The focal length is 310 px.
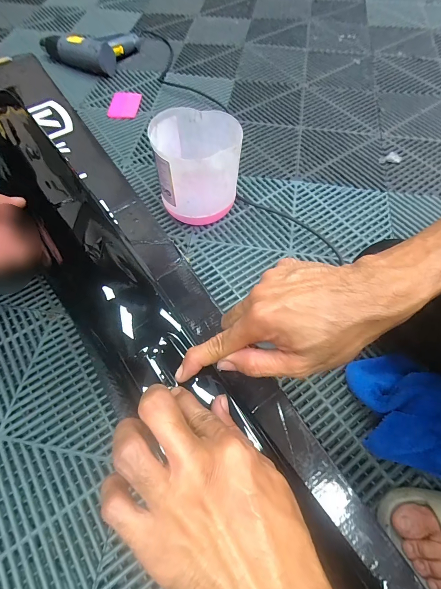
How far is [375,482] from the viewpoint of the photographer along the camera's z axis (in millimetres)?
412

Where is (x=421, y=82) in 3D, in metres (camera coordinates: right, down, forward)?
(0.586, -0.617, 0.891)

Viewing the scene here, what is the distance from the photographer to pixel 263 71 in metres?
0.917

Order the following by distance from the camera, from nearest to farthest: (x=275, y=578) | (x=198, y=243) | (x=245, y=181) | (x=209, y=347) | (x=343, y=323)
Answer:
(x=275, y=578) < (x=343, y=323) < (x=209, y=347) < (x=198, y=243) < (x=245, y=181)

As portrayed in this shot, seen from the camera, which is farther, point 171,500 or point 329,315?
point 329,315

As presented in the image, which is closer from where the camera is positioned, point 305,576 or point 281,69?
point 305,576

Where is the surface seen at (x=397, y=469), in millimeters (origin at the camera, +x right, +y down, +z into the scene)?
(244, 240, 420)

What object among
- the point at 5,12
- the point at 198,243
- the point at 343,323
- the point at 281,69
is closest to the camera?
the point at 343,323

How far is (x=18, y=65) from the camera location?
2.192ft

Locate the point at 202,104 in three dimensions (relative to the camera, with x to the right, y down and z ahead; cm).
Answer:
(-4.9, -52.3, 84.3)

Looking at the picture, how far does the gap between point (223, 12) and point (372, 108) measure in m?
0.777

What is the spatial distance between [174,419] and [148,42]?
1.287 metres

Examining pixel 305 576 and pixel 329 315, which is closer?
pixel 305 576

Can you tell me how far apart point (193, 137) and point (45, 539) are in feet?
2.187

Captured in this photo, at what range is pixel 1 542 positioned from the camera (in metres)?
0.386

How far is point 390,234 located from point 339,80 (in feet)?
1.941

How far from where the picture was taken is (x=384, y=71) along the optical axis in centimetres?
91.5

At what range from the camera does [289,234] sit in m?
0.609

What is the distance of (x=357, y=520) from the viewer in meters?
0.269

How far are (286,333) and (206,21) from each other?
54.25 inches

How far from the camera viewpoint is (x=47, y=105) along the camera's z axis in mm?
578

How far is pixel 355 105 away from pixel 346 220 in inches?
16.84

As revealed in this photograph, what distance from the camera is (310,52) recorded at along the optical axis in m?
0.977
